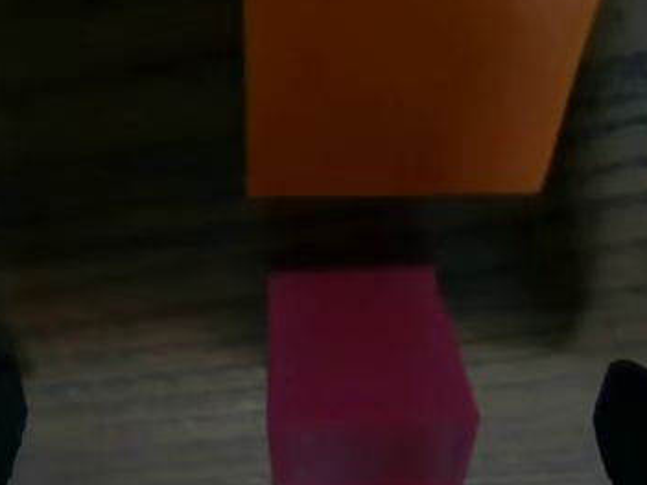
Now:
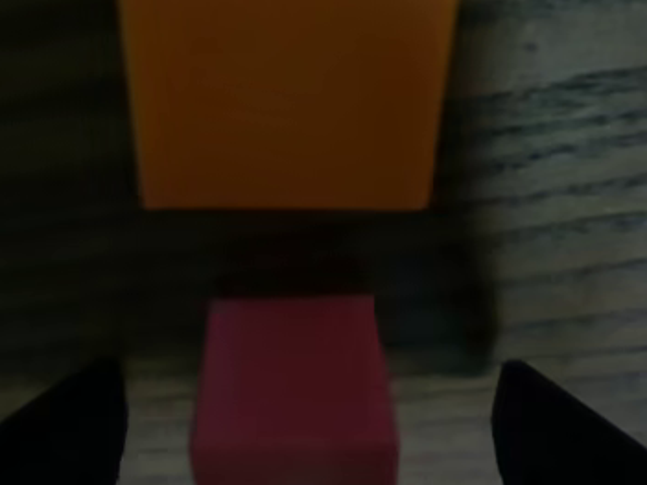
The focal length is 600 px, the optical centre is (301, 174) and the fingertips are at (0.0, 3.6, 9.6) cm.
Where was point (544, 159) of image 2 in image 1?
[619, 131]
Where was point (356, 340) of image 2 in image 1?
[424, 313]
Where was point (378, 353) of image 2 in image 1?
[449, 325]
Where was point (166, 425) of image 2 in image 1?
[217, 394]
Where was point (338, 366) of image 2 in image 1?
[410, 342]
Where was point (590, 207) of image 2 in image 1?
out of view
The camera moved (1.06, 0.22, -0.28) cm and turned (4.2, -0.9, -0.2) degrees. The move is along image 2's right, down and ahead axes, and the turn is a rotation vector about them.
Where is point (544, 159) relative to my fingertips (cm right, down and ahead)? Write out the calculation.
Same point in image 1: (619, 131)
Lens distortion: small
Corrected for the turn = (619, 131) rotated by (-4.2, 0.9, 0.2) degrees = (630, 176)
Parallax in x = 630 - 544 = 86 px
Pixels from centre = 630 - 301 = 329 px
Depth = (focal length × move right - pixels from centre × move ahead) / parallax = (600 × 1.06 - 329 × (-0.28)) / 86 = (636 - (-92.12)) / 86 = 728.12 / 86 = 8.5 cm
Right of the camera = (x - centre x) × depth / focal length = (544 - 301) × 8.5 / 600 = 3.4 cm
Down from the camera = (y - centre y) × depth / focal length = (159 - 174) × 8.5 / 600 = -0.2 cm
Offset = (right, down, depth) - fingertips = (3.4, -0.2, 8.5) - (0.0, 3.6, 9.6) = (3.4, -3.8, -1.1) cm
Is that point where the fingertips would close? no
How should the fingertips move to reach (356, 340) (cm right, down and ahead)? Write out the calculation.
Same point in image 1: (424, 313)
Lens distortion: small
Corrected for the turn = (424, 313) rotated by (-4.2, 0.9, 0.2) degrees = (436, 361)
Parallax in x = 436 - 356 = 80 px
Pixels from centre = 436 - 301 = 135 px
Depth = (focal length × move right - pixels from centre × move ahead) / parallax = (600 × 1.06 - 135 × (-0.28)) / 80 = (636 - (-37.8)) / 80 = 673.8 / 80 = 8.4 cm
Right of the camera = (x - centre x) × depth / focal length = (356 - 301) × 8.4 / 600 = 0.8 cm
Down from the camera = (y - centre y) × depth / focal length = (340 - 174) × 8.4 / 600 = 2.3 cm
Offset = (right, down, depth) - fingertips = (0.8, 2.3, 8.4) - (0.0, 3.6, 9.6) = (0.8, -1.3, -1.2) cm
Is that point where the fingertips would close? maybe
